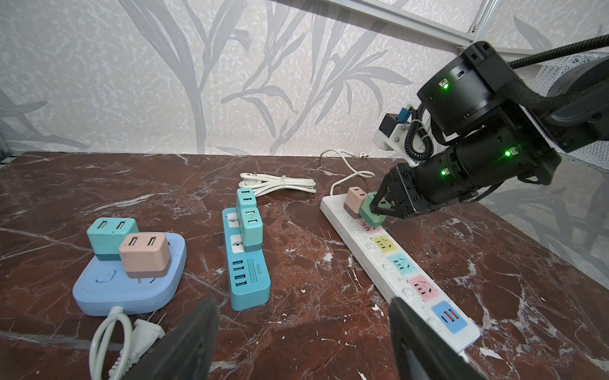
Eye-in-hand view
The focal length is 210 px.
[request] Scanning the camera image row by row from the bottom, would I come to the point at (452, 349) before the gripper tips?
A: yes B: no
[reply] A: yes
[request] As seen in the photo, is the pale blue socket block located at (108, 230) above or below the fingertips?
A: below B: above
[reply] B: above
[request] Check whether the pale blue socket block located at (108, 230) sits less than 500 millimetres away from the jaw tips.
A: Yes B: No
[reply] A: Yes
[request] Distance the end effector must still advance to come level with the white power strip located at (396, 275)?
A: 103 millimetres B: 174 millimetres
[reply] B: 174 millimetres
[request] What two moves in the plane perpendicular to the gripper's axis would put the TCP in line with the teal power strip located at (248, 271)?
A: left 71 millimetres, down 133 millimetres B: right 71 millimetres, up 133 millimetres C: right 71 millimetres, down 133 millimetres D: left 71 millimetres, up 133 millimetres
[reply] A: left 71 millimetres, down 133 millimetres
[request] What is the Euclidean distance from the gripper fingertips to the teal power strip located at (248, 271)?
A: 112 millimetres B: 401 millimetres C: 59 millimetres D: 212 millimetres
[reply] D: 212 millimetres
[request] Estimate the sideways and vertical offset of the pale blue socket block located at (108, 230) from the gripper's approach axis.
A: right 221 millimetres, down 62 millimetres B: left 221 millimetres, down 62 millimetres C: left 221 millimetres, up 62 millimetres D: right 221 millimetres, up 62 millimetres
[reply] B: left 221 millimetres, down 62 millimetres
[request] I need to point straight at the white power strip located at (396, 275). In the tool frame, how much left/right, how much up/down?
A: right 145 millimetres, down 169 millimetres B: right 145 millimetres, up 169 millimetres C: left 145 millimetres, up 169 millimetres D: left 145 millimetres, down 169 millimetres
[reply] A: right 145 millimetres, down 169 millimetres
